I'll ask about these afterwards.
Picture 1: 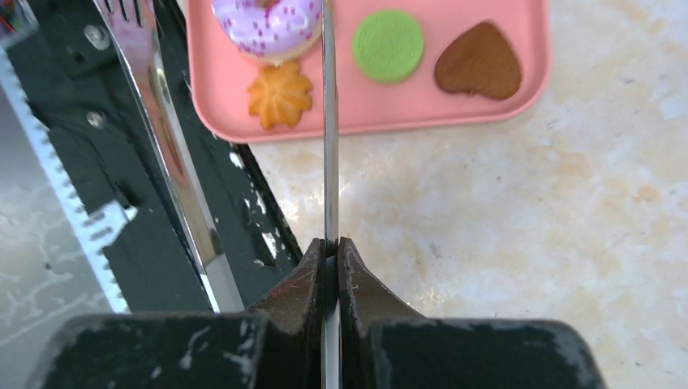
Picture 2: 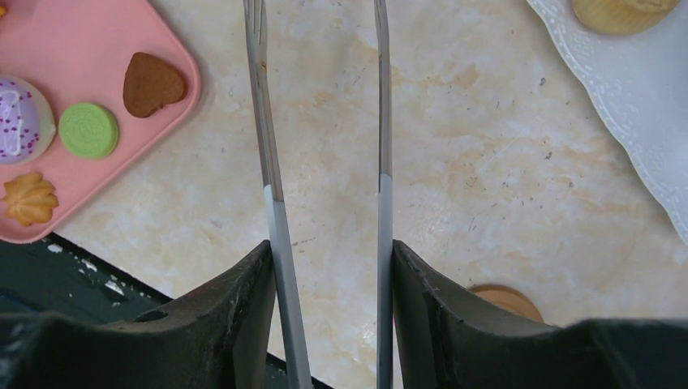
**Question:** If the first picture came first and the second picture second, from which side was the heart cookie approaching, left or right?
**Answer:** right

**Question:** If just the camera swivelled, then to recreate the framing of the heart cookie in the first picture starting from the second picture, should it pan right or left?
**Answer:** left

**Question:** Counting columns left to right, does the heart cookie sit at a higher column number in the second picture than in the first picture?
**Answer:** no

